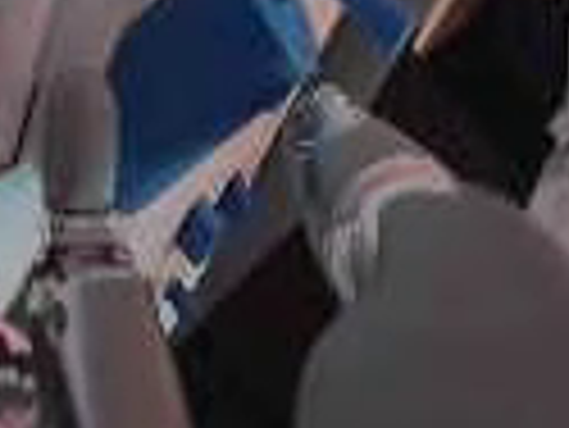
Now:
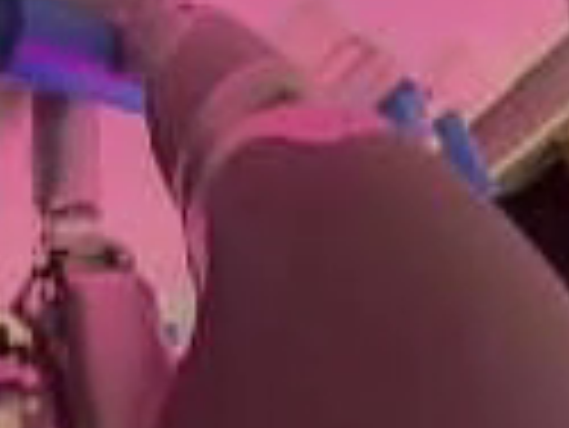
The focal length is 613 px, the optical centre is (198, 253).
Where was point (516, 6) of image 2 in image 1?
out of view
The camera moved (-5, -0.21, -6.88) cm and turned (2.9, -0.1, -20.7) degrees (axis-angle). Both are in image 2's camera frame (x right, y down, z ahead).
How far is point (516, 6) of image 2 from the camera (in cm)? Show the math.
In image 1: out of view, so can't triangulate
Estimated depth ≈ 24.4 cm
